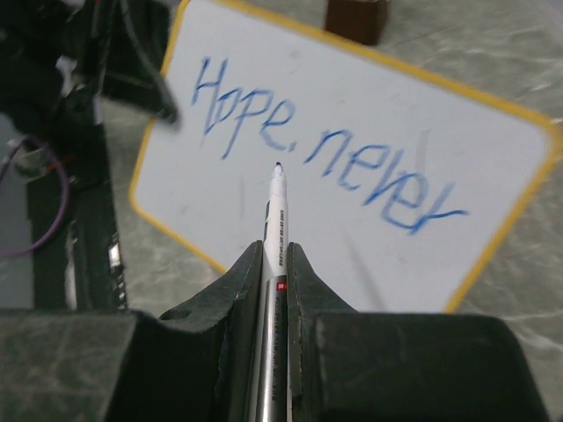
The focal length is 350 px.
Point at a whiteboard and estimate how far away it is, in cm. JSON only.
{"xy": [413, 169], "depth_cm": 24.0}
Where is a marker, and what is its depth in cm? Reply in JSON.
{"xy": [268, 390], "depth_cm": 9.1}
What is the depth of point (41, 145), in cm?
51.1
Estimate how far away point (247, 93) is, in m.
0.283
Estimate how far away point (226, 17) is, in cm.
28.1
